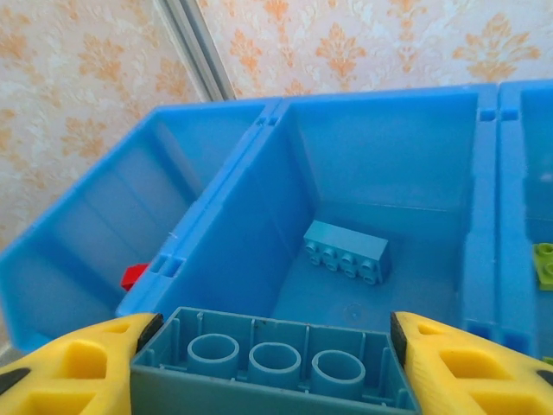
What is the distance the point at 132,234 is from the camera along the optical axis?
32.8 cm

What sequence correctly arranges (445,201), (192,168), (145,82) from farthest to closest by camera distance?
(145,82), (192,168), (445,201)

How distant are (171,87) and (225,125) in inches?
7.95

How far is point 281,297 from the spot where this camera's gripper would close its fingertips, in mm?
186

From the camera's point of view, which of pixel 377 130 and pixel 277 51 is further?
pixel 277 51

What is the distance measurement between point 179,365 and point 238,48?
1.454ft

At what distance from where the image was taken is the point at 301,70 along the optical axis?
1.304 feet

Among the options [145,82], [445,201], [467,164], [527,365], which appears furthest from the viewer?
[145,82]

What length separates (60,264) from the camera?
270 millimetres

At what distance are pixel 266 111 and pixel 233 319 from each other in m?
0.215

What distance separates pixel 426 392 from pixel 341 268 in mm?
213

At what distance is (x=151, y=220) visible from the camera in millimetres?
346

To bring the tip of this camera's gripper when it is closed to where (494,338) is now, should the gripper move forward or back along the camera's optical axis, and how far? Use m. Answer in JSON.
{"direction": "forward", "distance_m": 0.021}

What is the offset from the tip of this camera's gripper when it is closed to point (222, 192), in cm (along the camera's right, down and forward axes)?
(-3.7, -4.3, 12.2)

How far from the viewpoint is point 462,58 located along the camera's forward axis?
0.277 meters

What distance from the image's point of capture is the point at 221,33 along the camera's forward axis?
17.29 inches

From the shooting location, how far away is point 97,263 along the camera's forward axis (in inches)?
11.70

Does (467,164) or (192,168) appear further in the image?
(192,168)

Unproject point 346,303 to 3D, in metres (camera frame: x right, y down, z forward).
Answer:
(0.050, 0.074, 0.255)

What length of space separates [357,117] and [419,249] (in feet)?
0.377

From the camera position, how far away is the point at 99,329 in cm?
7.6

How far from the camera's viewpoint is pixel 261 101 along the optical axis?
0.286 m

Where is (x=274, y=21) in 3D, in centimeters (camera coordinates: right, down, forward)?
(-0.6, -20.4, 37.3)

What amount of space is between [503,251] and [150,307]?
0.160 metres

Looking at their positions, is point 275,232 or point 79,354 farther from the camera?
point 275,232

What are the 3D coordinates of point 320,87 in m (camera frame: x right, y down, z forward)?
(0.048, -0.137, 0.396)

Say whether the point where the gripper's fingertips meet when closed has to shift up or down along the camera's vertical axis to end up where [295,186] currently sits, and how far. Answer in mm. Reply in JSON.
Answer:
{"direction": "up", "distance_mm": 51}
